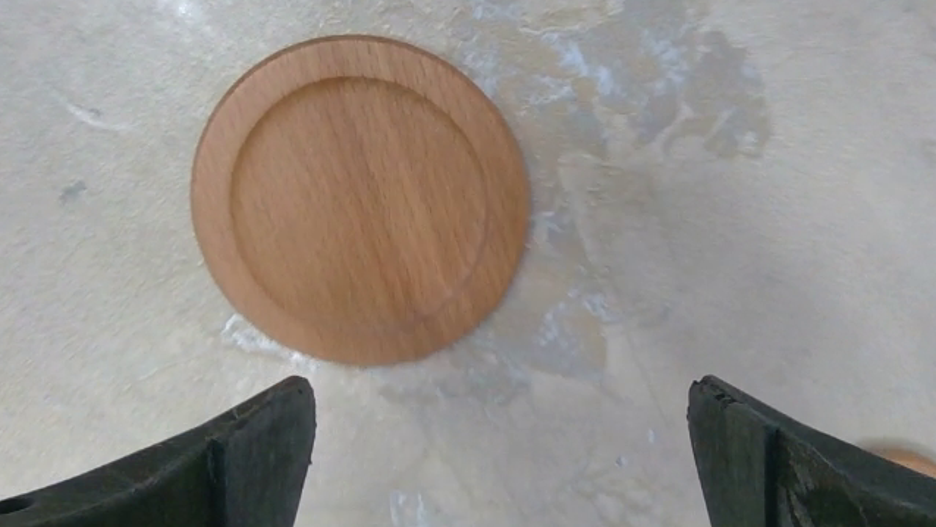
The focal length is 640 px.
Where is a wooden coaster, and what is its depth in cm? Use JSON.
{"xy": [364, 188], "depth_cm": 17.5}
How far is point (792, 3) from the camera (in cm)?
17.8
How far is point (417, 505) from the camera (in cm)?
21.1
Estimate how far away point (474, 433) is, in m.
0.21
